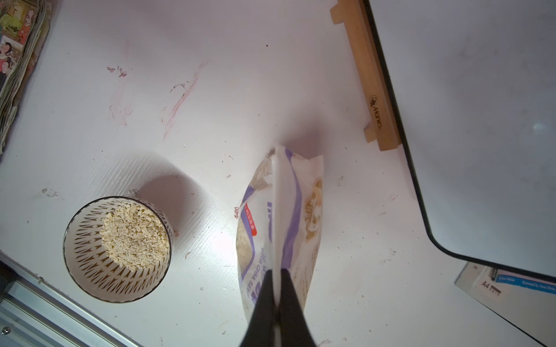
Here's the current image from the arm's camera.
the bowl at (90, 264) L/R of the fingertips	left
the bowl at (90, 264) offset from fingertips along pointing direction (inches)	4
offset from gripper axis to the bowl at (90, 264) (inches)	left: 9, down: 4
